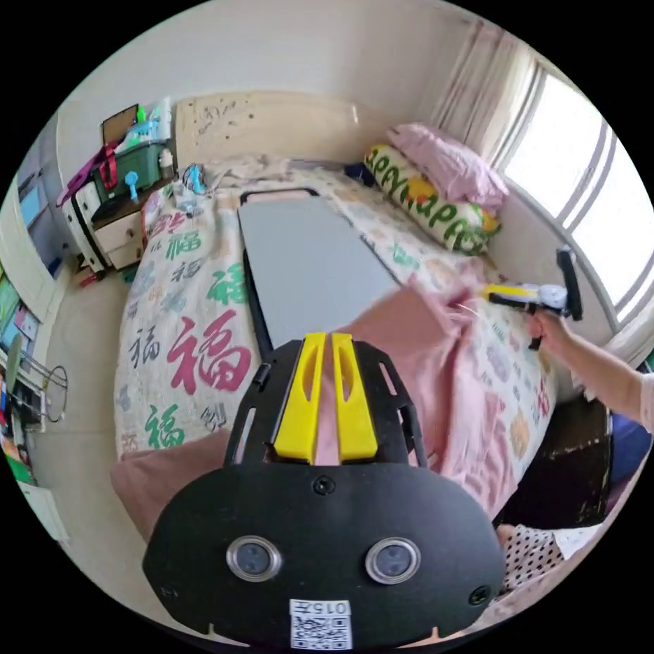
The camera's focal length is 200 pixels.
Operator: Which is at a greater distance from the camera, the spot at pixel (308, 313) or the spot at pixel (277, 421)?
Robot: The spot at pixel (308, 313).
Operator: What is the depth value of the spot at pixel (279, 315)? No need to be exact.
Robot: It's 41 centimetres away.
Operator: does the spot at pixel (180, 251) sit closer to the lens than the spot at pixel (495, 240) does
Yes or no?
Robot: Yes.
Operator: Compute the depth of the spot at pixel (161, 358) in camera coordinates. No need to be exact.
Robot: Approximately 31 centimetres.
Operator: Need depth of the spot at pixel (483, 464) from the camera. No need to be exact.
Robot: Maybe 29 centimetres.
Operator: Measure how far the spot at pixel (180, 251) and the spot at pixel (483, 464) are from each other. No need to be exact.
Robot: Best guess: 99 centimetres.
